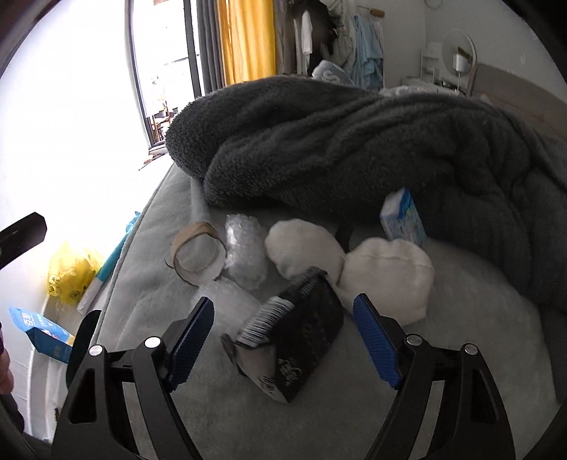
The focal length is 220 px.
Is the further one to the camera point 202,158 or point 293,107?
point 202,158

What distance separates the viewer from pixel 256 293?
168 mm

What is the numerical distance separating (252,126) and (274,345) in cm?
22.5

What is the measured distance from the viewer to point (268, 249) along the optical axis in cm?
16.9

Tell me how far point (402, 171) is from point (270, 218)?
0.489 ft

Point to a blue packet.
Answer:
(43, 333)

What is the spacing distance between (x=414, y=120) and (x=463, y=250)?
0.163 m

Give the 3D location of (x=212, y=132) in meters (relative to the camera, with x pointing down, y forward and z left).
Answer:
(-0.125, 0.227, 0.085)

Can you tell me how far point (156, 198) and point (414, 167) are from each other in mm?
366

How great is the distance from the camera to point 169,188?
0.324m

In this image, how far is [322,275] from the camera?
12.6 cm

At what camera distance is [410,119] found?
0.176 metres

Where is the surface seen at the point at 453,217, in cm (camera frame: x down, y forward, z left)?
(-2.5, 19.5, -19.6)

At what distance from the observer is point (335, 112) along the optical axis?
8.51 inches

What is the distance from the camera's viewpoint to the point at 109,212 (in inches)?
44.40

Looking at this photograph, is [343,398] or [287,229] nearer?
[343,398]

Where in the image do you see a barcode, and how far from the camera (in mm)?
(265, 321), 96 mm

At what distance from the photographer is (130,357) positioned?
0.061 m

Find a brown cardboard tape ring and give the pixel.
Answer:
(197, 253)

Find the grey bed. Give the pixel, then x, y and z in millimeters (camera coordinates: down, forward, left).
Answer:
[236, 421], at (107, 91, 27)

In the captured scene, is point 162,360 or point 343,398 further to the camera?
point 343,398

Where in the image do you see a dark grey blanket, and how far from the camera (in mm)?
[354, 142], 187 mm
